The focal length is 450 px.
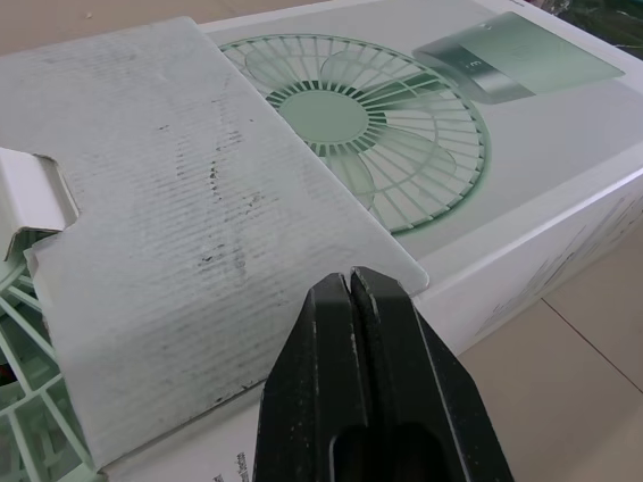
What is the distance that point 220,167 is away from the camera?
12.6cm

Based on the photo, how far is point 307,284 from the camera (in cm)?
10.2

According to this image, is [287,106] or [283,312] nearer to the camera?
[283,312]

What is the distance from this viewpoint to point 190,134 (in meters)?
0.13

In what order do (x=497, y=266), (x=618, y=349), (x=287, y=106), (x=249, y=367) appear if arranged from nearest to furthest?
(x=249, y=367), (x=497, y=266), (x=287, y=106), (x=618, y=349)

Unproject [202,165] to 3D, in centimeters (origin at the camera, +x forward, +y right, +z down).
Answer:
(12.6, -3.4, -2.1)

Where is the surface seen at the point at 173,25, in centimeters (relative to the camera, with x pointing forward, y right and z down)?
(17.5, -5.9, -8.5)

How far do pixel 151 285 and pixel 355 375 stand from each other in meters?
0.05

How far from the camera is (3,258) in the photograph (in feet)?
0.34

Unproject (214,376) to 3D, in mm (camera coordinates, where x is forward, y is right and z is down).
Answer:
(87, -21, 27)

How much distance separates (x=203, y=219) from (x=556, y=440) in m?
0.15

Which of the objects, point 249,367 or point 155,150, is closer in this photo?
point 249,367

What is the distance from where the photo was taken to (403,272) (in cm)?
10.6

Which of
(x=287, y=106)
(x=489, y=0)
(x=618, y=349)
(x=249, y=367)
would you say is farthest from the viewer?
(x=489, y=0)

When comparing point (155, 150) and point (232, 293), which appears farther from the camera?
point (155, 150)

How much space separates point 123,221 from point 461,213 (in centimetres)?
9.0

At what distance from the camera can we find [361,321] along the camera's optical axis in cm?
8.4

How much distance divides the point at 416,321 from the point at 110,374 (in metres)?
0.06

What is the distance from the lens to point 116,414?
8.0 cm

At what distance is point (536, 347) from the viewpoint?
190 millimetres

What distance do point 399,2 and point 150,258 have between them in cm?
18.2

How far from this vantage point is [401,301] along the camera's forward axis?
8.1 cm

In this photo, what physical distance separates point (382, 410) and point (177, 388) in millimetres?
43
